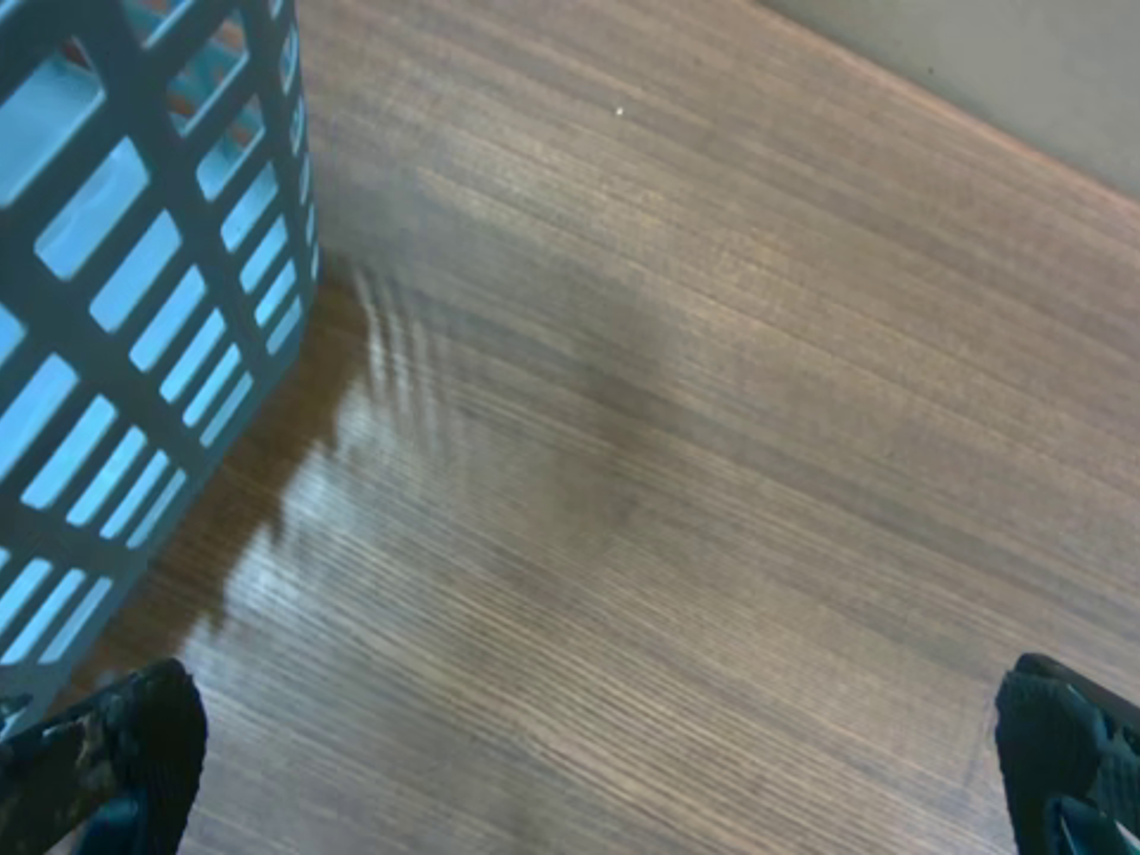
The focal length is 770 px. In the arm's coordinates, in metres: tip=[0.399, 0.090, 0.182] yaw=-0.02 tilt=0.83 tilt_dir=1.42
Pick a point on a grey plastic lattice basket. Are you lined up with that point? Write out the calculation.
Grey plastic lattice basket: pixel (84, 250)
Spot straight below the gripper: (520, 717)
Offset right in the picture ≈ -0.095 m
Offset up in the picture ≈ 0.079 m
Picture right, in the arm's axes = (cos(yaw), sin(yaw)) = (cos(-0.02), sin(-0.02)) = (1.000, -0.020)
Picture up, in the arm's axes = (-sin(yaw), cos(yaw)) = (0.020, 1.000)
Move = offset right × picture right + offset up × picture up = -0.095 × (1.000, -0.020) + 0.079 × (0.020, 1.000) = (-0.093, 0.081) m
Goal = tip + move = (0.399, 0.090) + (-0.093, 0.081) = (0.306, 0.171) m
Length of the move = √((-0.093)² + 0.081²) = 0.123 m
Lined up (within 0.02 m)? 0.123 ≥ 0.02, so no
